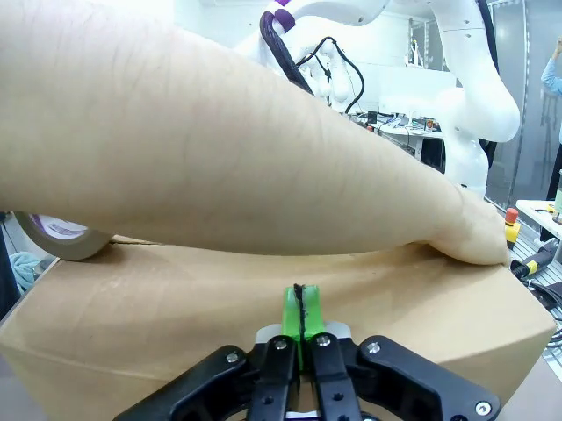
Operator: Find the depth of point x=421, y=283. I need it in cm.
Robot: 18.0 centimetres or so.
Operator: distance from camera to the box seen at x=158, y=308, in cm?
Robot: It's 16.1 centimetres away.
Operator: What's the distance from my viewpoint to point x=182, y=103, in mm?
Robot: Maybe 103 millimetres.
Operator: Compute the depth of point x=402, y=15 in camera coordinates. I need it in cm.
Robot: Roughly 458.3 centimetres from the viewpoint.
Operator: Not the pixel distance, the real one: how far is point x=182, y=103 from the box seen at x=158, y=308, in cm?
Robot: About 11.2 centimetres, straight-line.
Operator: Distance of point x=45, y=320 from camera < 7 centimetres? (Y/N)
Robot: N
